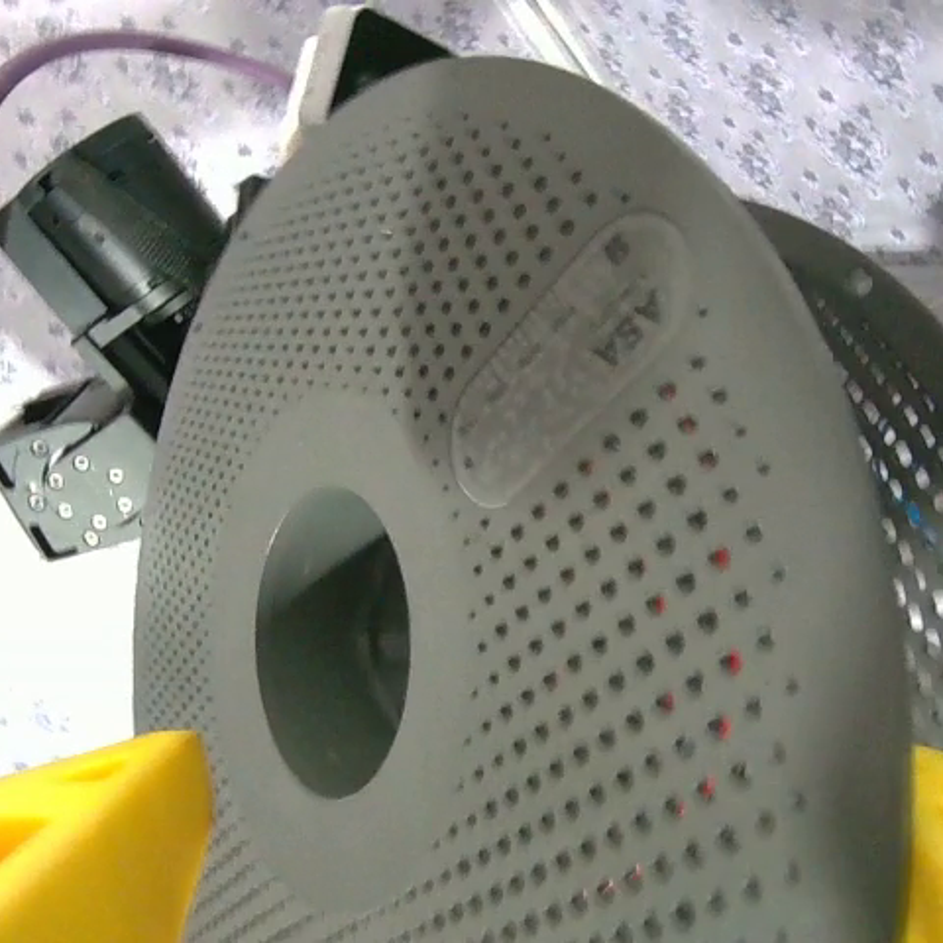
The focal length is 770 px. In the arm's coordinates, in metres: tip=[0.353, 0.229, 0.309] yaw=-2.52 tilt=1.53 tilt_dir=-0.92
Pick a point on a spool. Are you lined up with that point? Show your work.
Spool: pixel (499, 511)
Where the gripper would land if lowered straight down: (490, 762)
Offset right in the picture ≈ 0.017 m
Offset up in the picture ≈ 0.019 m
Picture right, in the arm's axes = (cos(yaw), sin(yaw)) = (cos(-2.52), sin(-2.52)) = (-0.813, -0.582)
Picture up, in the arm's axes = (-sin(yaw), cos(yaw)) = (0.582, -0.813)
Move = offset right × picture right + offset up × picture up = 0.017 × (-0.813, -0.582) + 0.019 × (0.582, -0.813) = (-0.003, -0.025) m
Target = tip + move = (0.353, 0.229) + (-0.003, -0.025) = (0.350, 0.204) m
Distance to move = √((-0.003)² + (-0.025)²) = 0.025 m
Lined up (within 0.02 m)? 0.025 ≥ 0.02, so no
